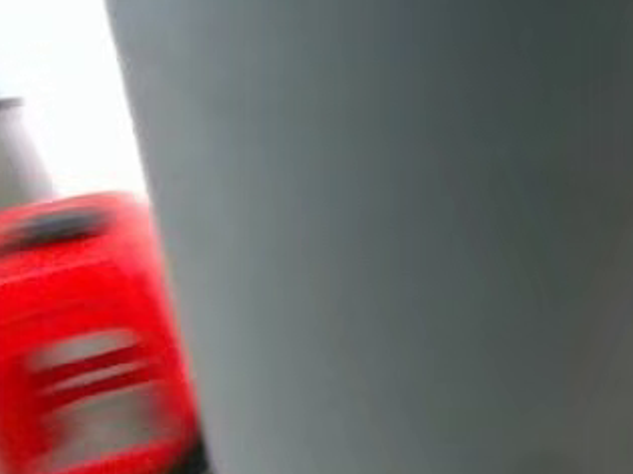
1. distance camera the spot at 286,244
45 mm
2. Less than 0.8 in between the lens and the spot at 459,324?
No
